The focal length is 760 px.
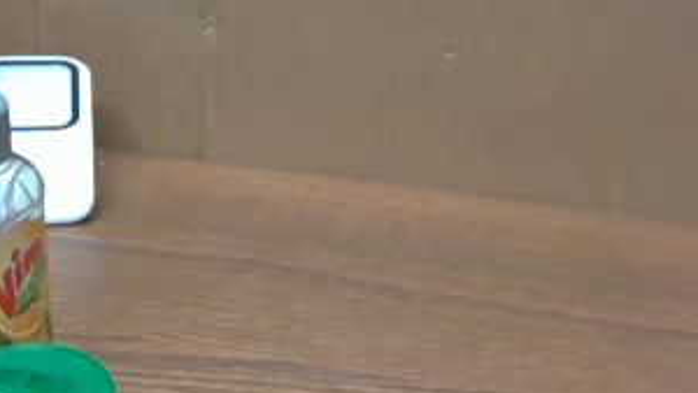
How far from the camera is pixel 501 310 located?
47.9cm

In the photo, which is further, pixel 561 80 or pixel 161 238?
pixel 561 80

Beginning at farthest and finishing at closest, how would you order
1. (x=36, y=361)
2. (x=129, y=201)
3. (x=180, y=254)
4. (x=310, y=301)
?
(x=129, y=201)
(x=180, y=254)
(x=310, y=301)
(x=36, y=361)

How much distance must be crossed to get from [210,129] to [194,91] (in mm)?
35

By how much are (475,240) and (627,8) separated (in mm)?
199

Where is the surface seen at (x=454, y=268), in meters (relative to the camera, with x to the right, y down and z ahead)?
(0.070, 0.049, 0.518)

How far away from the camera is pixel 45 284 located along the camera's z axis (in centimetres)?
31.3

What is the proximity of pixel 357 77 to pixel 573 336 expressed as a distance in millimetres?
259

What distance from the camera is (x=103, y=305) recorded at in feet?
1.428

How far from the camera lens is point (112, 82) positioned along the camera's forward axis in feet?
2.052

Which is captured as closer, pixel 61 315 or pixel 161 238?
pixel 61 315

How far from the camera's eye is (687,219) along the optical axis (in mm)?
621

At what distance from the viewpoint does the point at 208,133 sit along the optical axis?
0.635 metres

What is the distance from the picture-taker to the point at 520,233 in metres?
0.575

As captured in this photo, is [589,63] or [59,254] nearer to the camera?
[59,254]

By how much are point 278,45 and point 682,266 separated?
34.0 centimetres

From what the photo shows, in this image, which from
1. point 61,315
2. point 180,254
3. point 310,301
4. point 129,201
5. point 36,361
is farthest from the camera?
point 129,201

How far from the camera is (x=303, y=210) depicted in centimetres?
57.6

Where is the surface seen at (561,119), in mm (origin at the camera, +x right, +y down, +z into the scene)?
(163, -59, 597)

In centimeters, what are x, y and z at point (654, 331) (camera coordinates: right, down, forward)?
(18.5, 8.2, 47.5)

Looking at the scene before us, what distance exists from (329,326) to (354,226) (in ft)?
0.427

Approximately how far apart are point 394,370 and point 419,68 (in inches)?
10.49

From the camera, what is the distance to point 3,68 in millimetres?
537
